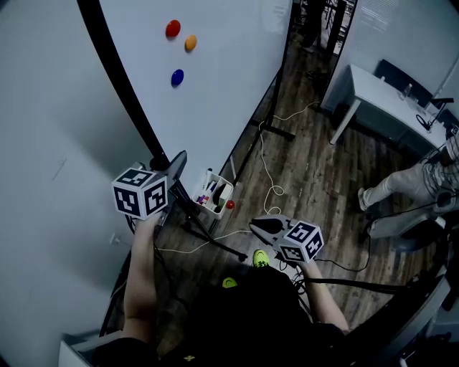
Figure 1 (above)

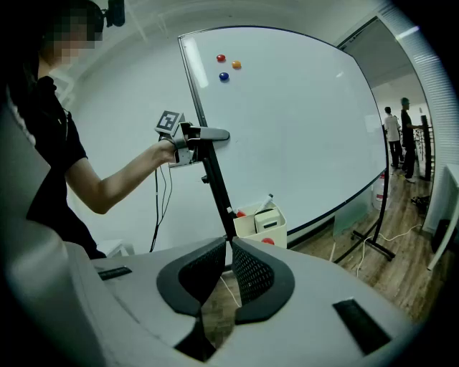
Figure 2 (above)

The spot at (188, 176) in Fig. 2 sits 87.7 centimetres from the camera.
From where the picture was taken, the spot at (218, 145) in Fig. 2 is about 28.6 centimetres away.
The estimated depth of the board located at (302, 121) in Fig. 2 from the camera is 28.6 centimetres.
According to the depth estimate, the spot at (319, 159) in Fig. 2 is 30.7 centimetres from the camera.
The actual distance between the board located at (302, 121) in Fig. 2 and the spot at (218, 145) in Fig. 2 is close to 28.1 centimetres.
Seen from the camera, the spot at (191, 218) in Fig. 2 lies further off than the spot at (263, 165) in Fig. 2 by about 61.4 centimetres.
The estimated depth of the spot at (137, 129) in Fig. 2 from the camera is 77.7 centimetres.
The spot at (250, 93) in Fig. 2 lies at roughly 26.6 centimetres from the camera.
